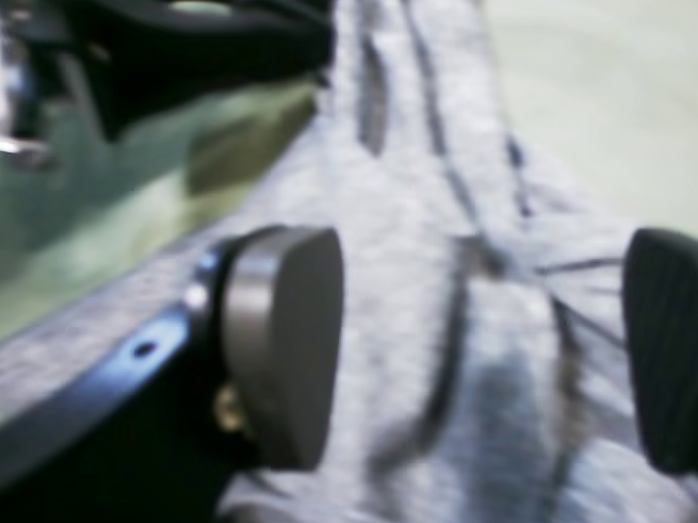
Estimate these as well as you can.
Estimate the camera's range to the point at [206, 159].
28.4 centimeters
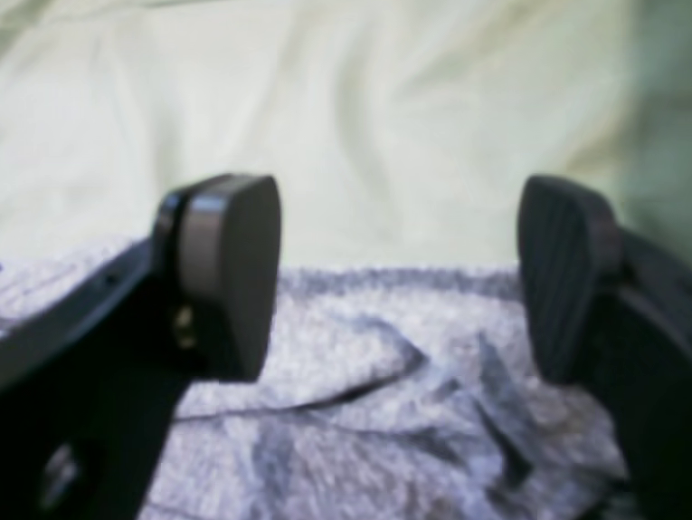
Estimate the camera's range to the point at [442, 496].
16.5 centimeters
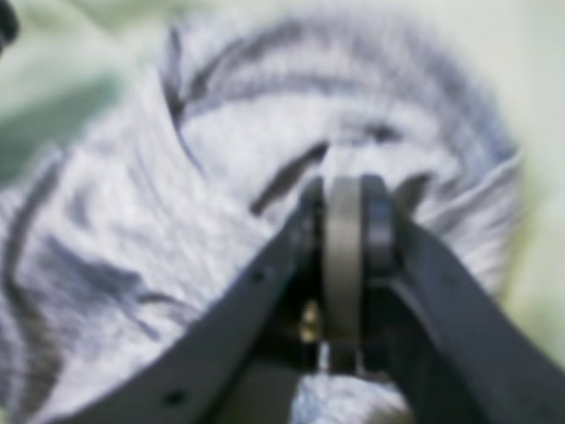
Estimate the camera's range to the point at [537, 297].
17.2 centimeters
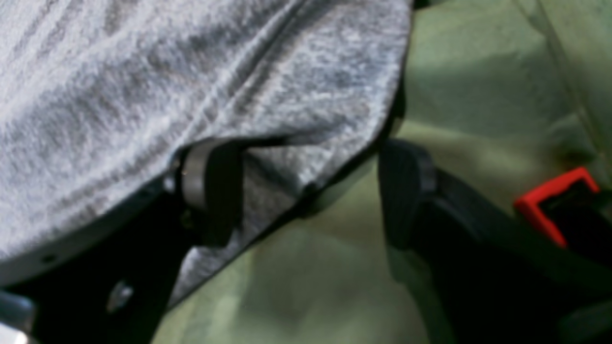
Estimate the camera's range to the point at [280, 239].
10.3 centimeters
